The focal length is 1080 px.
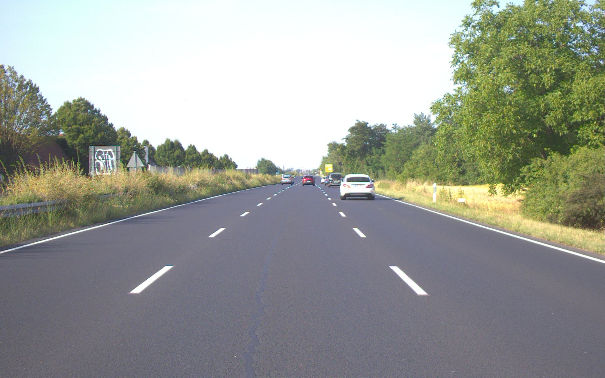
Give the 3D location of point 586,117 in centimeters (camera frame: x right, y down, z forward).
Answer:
(1070, -250, 4042)

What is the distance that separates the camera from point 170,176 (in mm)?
51131

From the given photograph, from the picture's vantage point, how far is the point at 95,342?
9.49 meters

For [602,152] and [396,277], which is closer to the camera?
[396,277]

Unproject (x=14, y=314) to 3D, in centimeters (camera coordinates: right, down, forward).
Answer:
(-303, 136, 1145)

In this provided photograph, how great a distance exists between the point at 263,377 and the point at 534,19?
36165mm

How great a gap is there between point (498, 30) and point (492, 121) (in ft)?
14.4

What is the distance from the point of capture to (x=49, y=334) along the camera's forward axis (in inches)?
394

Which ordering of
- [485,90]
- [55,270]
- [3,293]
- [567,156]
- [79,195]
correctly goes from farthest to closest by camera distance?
1. [485,90]
2. [567,156]
3. [79,195]
4. [55,270]
5. [3,293]

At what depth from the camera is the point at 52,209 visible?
29516 mm

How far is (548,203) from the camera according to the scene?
34.6m

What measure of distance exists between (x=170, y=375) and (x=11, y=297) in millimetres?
5440

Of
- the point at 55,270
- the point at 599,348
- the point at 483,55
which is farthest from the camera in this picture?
the point at 483,55

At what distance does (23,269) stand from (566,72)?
3481 centimetres

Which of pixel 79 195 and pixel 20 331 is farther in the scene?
pixel 79 195

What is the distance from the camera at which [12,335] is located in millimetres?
9994

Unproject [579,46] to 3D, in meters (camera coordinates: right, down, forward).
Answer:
(11.14, -5.48, 43.04)

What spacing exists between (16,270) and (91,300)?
14.6ft

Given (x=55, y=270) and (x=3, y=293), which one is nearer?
(x=3, y=293)

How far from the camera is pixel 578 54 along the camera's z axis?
41.6 meters

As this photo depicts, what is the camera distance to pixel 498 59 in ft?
141

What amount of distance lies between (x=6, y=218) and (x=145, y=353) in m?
17.3

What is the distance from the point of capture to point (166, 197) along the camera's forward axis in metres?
47.7
